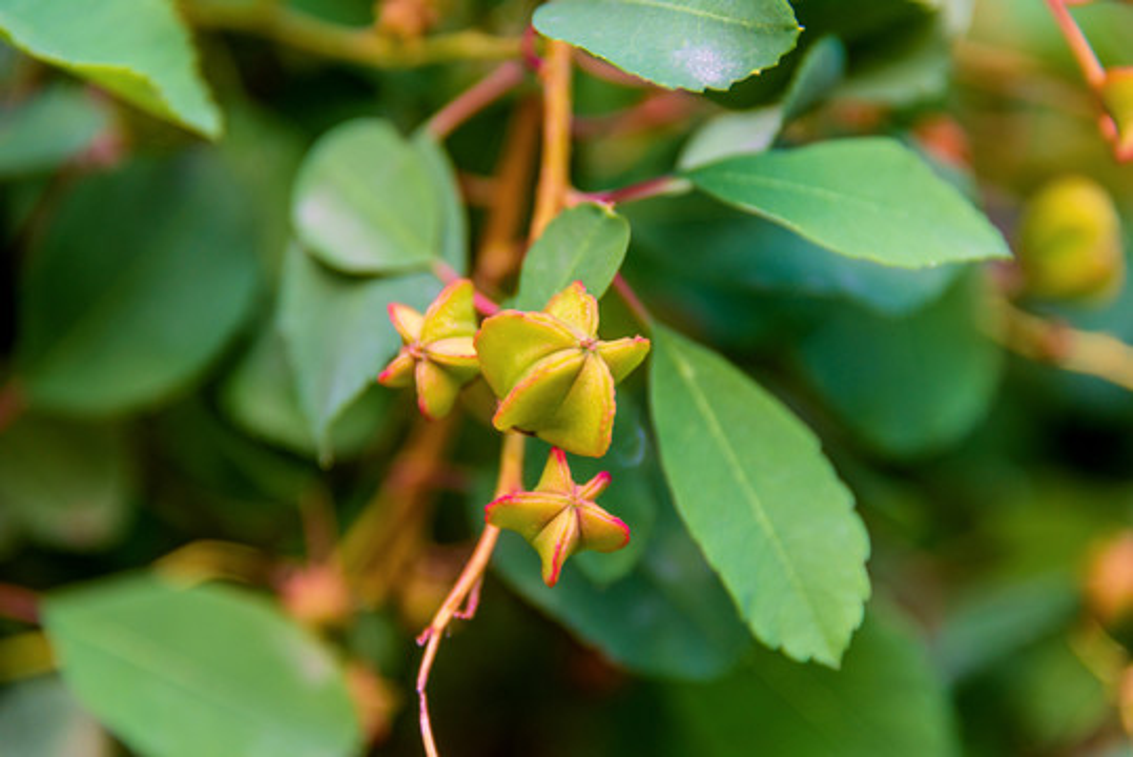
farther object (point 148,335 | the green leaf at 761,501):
point 148,335
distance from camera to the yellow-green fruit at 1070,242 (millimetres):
193
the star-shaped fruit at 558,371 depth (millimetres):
121
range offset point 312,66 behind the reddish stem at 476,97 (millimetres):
28
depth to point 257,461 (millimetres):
192
